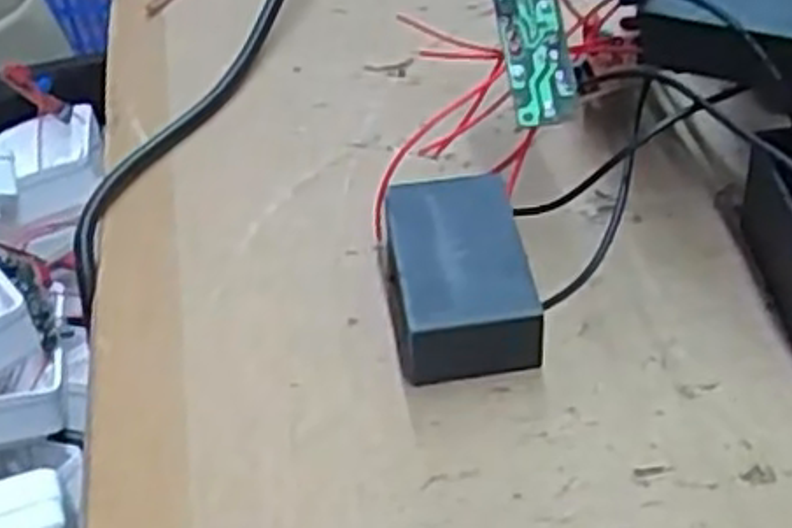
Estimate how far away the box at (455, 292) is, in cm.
24.9
